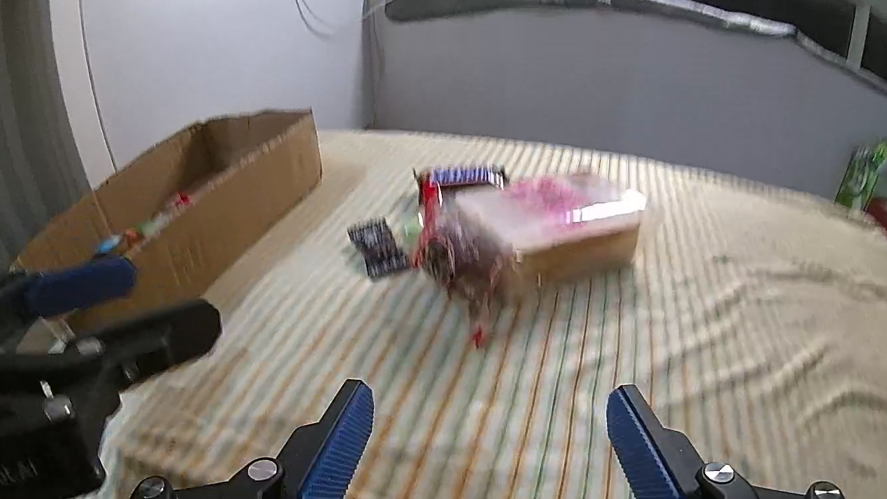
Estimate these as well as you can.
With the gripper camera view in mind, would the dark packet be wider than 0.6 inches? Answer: yep
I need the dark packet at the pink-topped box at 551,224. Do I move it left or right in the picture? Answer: right
